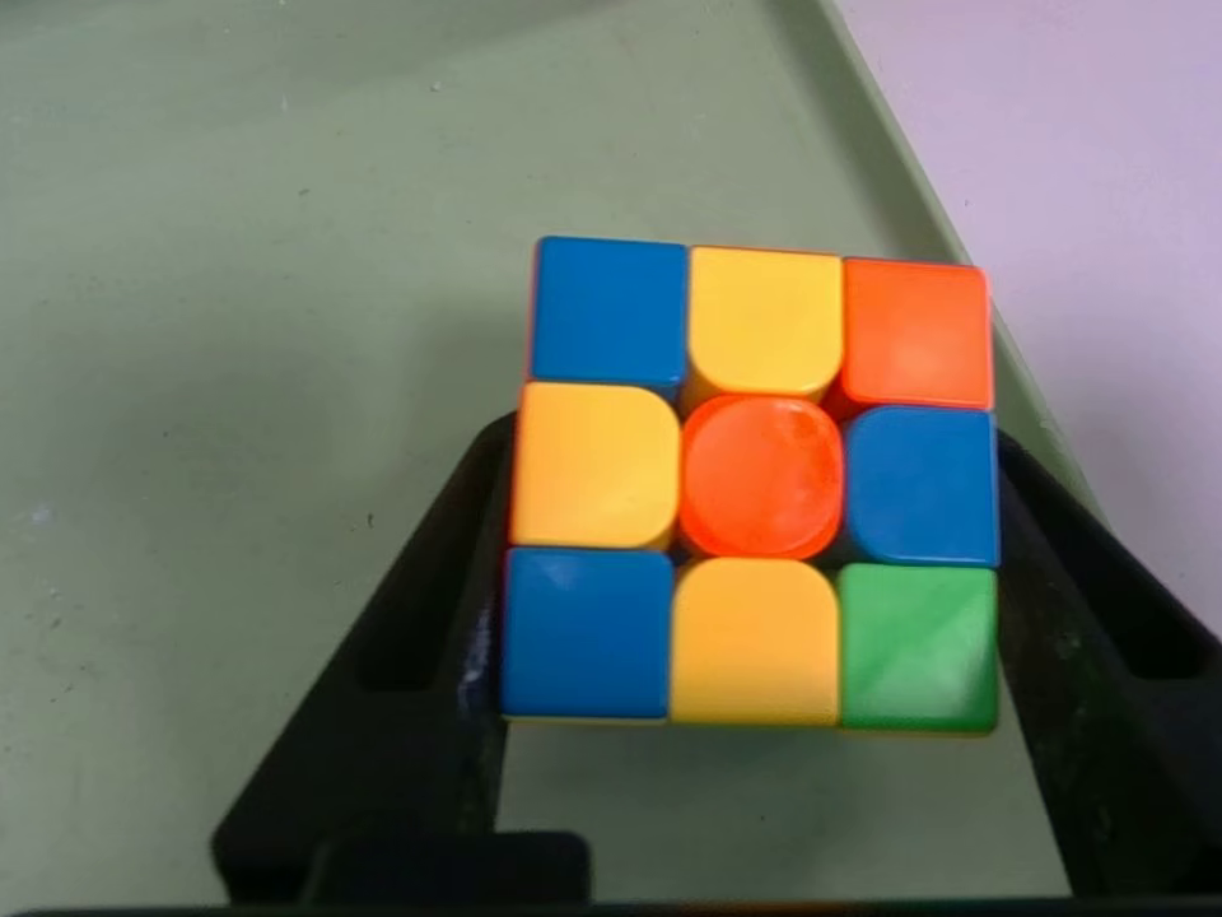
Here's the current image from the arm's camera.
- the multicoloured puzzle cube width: 5.9 cm
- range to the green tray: 14.4 cm
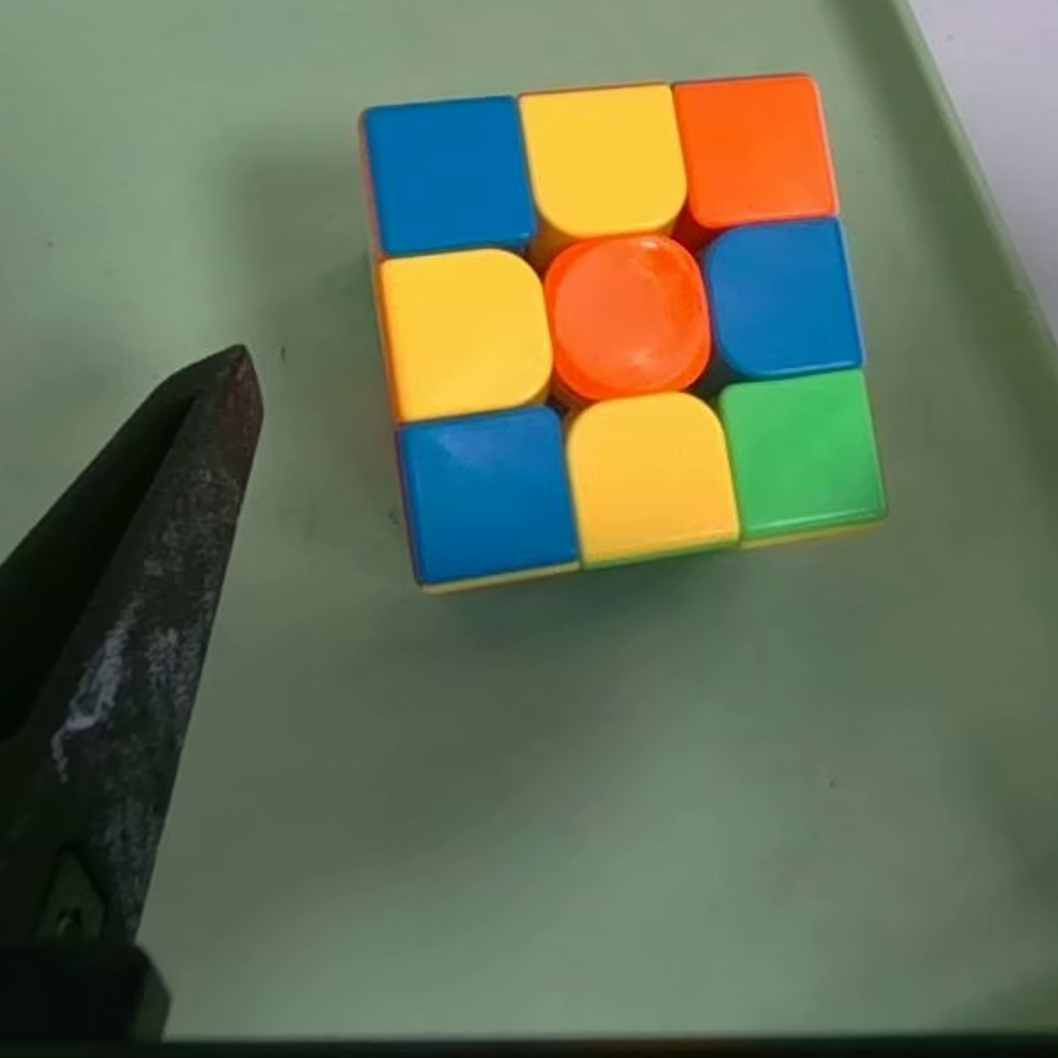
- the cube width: 5.6 cm
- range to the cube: 13.2 cm
